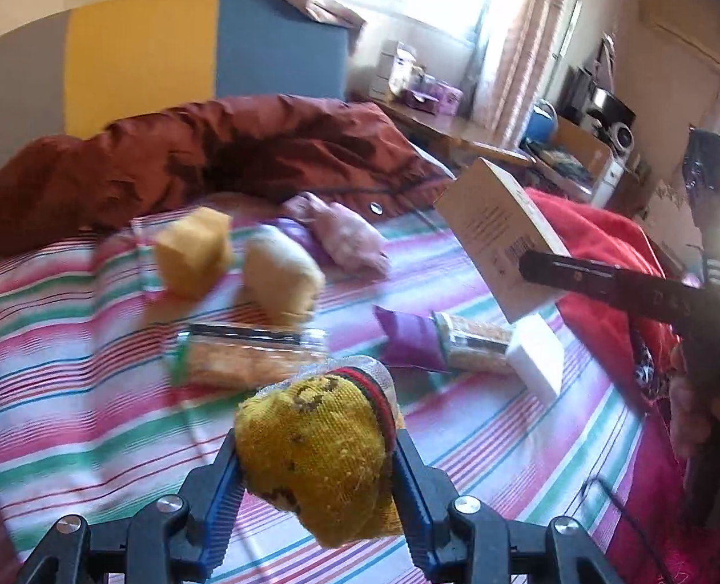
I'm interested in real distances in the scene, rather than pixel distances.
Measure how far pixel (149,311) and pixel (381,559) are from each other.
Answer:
235 millimeters
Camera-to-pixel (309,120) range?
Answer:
398 millimeters
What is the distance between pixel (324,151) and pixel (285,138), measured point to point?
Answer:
50 millimeters
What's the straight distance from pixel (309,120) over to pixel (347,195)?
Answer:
111 millimeters
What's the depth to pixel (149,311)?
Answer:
233 millimeters
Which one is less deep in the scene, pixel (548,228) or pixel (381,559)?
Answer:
pixel (381,559)
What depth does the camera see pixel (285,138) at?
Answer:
386 millimeters
